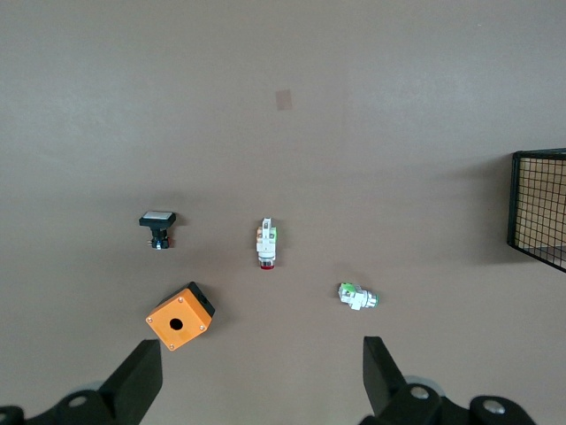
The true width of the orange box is four inches.
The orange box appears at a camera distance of twenty-two inches.
